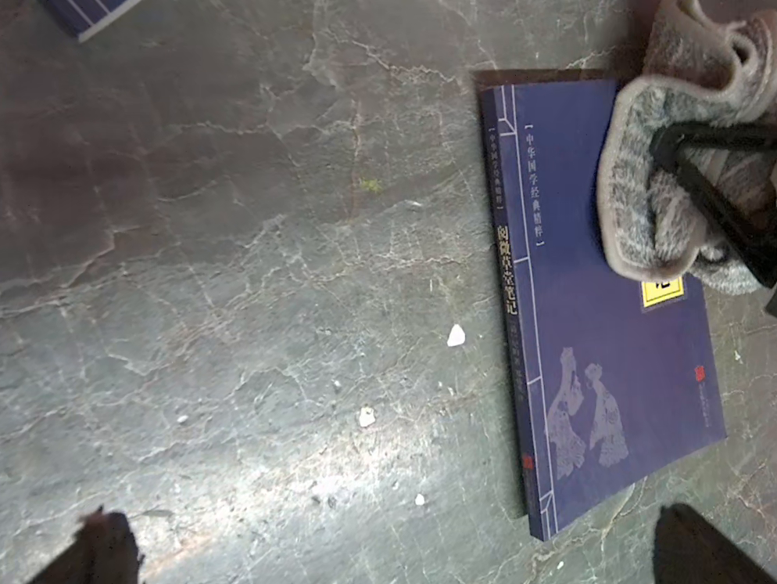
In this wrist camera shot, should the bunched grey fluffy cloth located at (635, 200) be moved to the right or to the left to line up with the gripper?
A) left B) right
A) left
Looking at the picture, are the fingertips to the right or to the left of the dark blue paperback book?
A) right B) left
B) left
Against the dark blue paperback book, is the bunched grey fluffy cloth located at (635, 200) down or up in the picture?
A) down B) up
B) up
